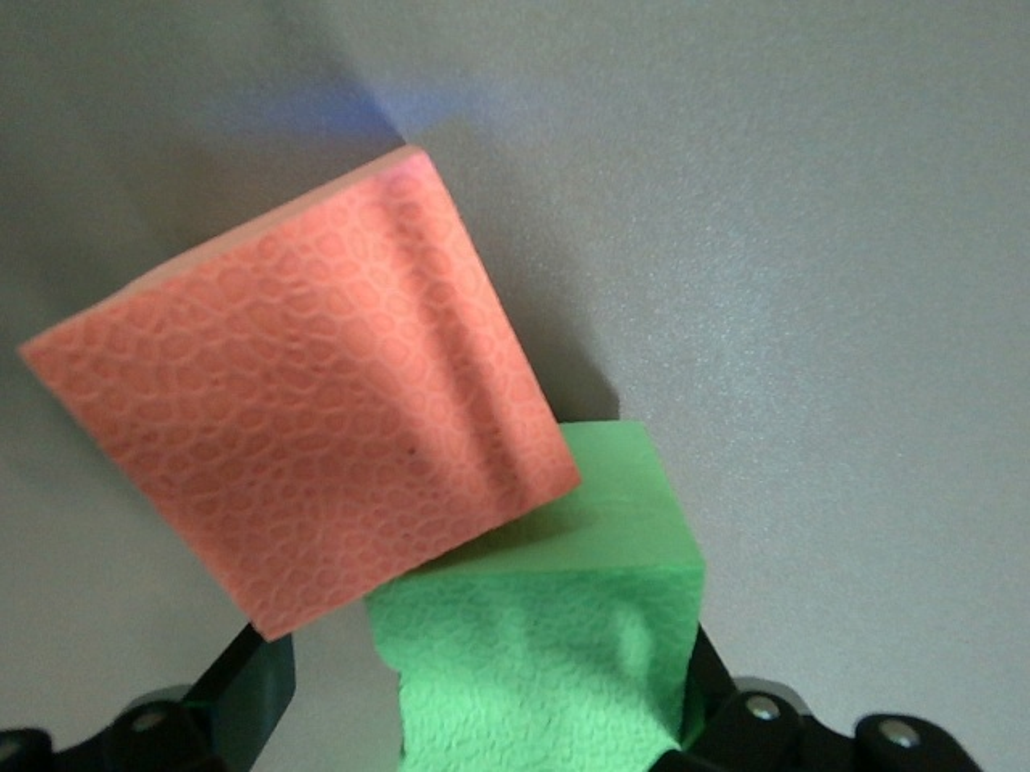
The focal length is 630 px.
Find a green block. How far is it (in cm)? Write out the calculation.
Position in the image: (538, 644)
Edges: (369, 596), (700, 596)
Size in pixels = 700 − 369 = 331 px
Real size ≈ 5.9 cm
Distance from the camera = focal length × real size / size in pixels = 630 × 5.9 / 331 = 11.2 cm
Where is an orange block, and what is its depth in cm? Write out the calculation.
Position in the image: (313, 386)
Edges: (142, 490), (500, 310)
Size in pixels = √((500 − 142)² + (490 − 310)²) = 401 px
Real size ≈ 6.0 cm
Distance from the camera = focal length × real size / size in pixels = 630 × 6.0 / 401 = 9.4 cm
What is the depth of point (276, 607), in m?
0.102
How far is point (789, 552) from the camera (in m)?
0.193
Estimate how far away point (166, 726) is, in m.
0.101
